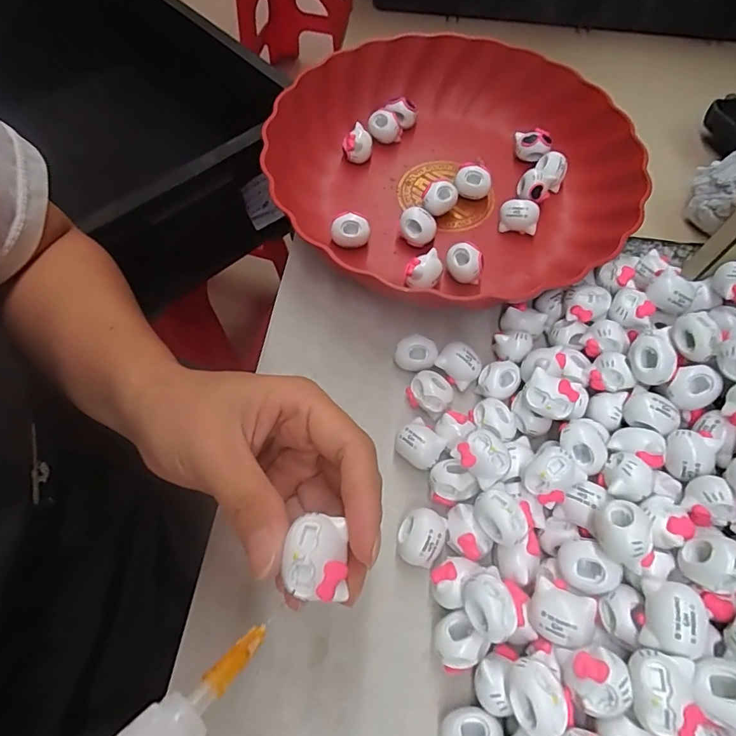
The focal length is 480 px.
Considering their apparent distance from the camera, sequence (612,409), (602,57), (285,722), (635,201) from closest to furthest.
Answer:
1. (285,722)
2. (612,409)
3. (635,201)
4. (602,57)

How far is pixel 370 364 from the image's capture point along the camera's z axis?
0.953 feet

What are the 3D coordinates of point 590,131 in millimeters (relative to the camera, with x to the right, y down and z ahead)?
(163, -173, 333)

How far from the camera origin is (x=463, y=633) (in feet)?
0.700

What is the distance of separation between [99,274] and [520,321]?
0.859ft

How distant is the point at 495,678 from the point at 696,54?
0.582 m

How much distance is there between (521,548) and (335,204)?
25.0 centimetres

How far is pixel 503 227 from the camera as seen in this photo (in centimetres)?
32.2

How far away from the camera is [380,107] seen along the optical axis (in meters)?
0.354

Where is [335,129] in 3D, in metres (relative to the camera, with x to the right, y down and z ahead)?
(-0.024, -0.182, 0.349)

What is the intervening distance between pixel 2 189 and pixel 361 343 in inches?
8.35

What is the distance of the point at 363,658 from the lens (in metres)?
0.226

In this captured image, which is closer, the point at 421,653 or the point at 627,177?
the point at 421,653

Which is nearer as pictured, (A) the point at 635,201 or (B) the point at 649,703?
(B) the point at 649,703

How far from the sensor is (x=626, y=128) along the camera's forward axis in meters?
0.316

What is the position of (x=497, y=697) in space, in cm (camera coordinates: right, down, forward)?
(5.3, 13.1, 20.0)

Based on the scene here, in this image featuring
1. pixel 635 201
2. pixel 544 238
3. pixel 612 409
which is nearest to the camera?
pixel 612 409

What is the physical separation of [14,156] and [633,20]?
1.749 feet

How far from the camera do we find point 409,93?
36.1cm

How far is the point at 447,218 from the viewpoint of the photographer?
33.4cm

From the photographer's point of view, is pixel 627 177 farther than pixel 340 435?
Yes

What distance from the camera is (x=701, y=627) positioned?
0.183m
